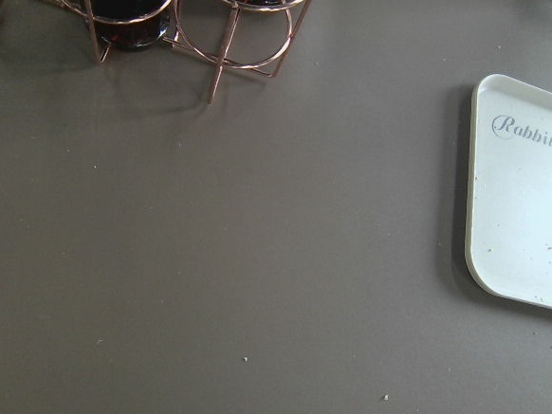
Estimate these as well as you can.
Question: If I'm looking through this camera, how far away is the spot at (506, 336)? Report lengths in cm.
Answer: 37.9cm

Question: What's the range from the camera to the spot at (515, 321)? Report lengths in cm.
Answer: 38.6cm

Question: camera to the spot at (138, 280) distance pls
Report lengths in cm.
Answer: 30.8cm

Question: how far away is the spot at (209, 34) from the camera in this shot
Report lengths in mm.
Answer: 379mm

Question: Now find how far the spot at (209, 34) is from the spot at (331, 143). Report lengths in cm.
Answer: 14.0cm

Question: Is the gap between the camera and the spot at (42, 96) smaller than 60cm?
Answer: yes

